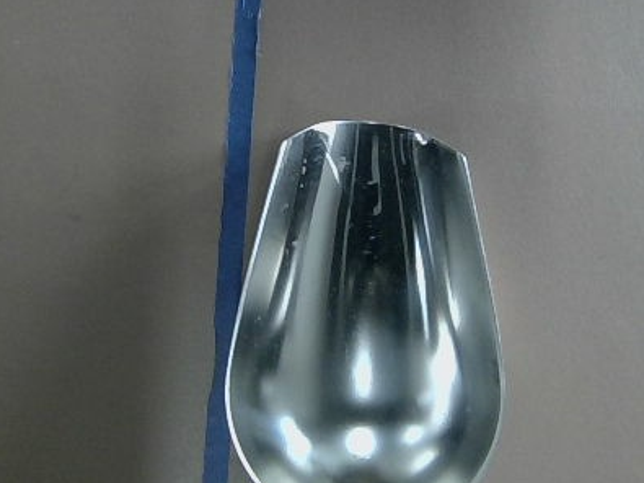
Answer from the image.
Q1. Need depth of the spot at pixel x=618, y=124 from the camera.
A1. 12.2 in

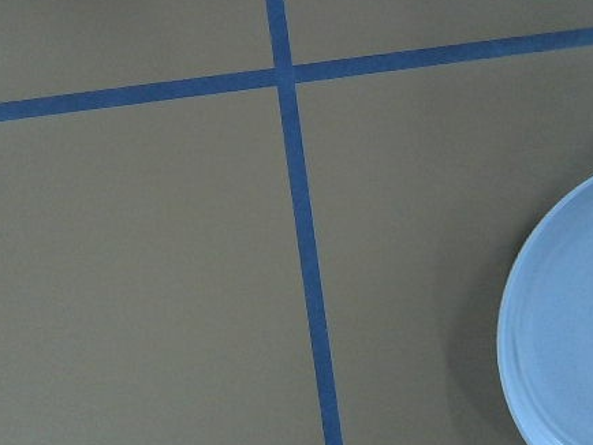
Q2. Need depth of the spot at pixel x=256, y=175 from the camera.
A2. 13.7 in

